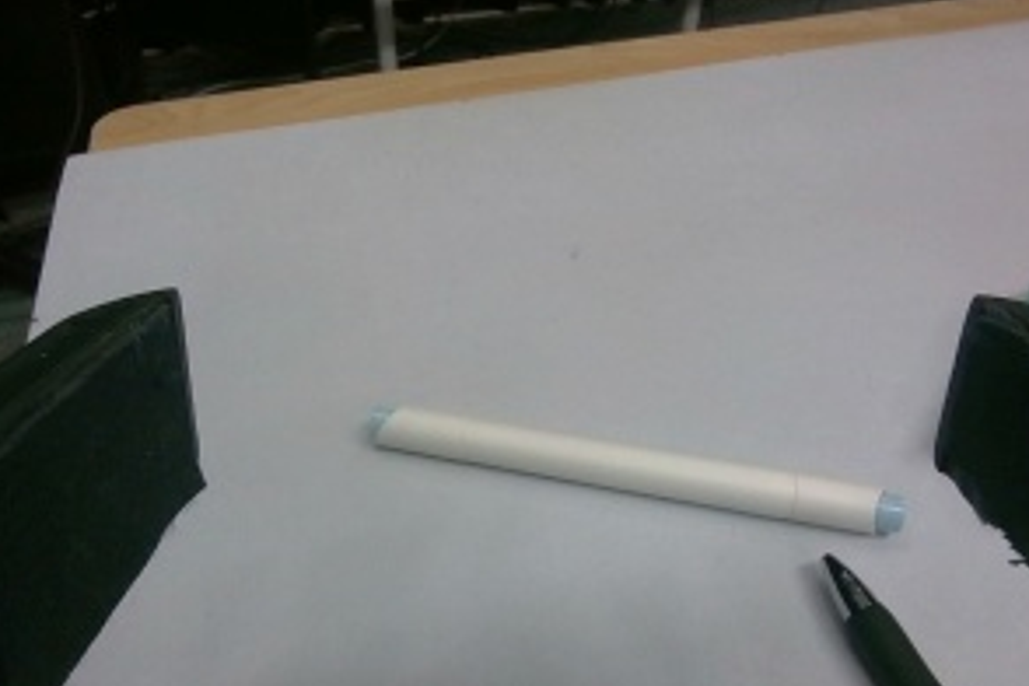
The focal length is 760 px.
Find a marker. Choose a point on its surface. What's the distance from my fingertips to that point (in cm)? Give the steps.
Where the fingertips would meet: at (558, 342), depth ≈ 11.4 cm
Marker: at (635, 467), depth ≈ 21.1 cm
Ahead = object depth - fingertip depth = 21.1 - 11.4 = 9.7 cm
Right of the fingertips ≈ 3.0 cm
Down from the fingertips ≈ 4.1 cm
Distance = √(ahead² + right² + down²) = √(9.7² + 3.0² + 4.1²) = 10.9 cm
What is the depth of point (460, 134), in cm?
38.4
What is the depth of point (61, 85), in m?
1.274
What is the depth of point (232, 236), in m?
0.316
